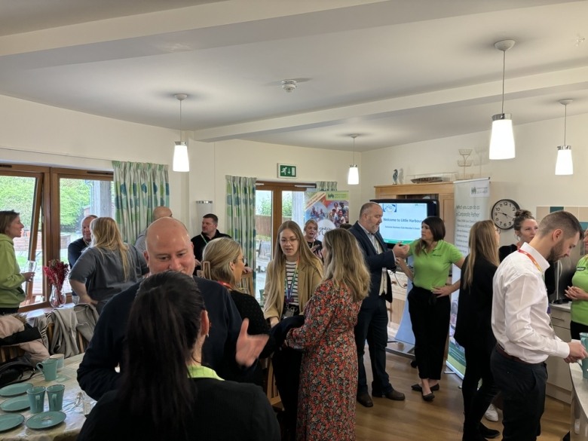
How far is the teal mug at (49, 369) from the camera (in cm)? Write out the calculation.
Edges: (49, 357), (49, 381)
True size ≈ 11.7 cm
Size in pixels = 381 − 357 = 24 px
Focal length ≈ 410 px
Distance = focal length × true size ÷ size in pixels = 410 × 11.7 ÷ 24 = 199.9 cm
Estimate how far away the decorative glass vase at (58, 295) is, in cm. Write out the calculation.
Edges: (54, 285), (54, 307)
True size ≈ 16.8 cm
Size in pixels = 307 − 285 = 22 px
Distance = focal length × true size ÷ size in pixels = 410 × 16.8 ÷ 22 = 313.1 cm
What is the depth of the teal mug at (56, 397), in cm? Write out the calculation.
Edges: (55, 384), (55, 411)
True size ≈ 11.2 cm
Size in pixels = 411 − 384 = 27 px
Distance = focal length × true size ÷ size in pixels = 410 × 11.2 ÷ 27 = 170.1 cm
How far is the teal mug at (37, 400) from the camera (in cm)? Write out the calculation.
Edges: (36, 386), (36, 413)
True size ≈ 11.4 cm
Size in pixels = 413 − 386 = 27 px
Distance = focal length × true size ÷ size in pixels = 410 × 11.4 ÷ 27 = 173.1 cm
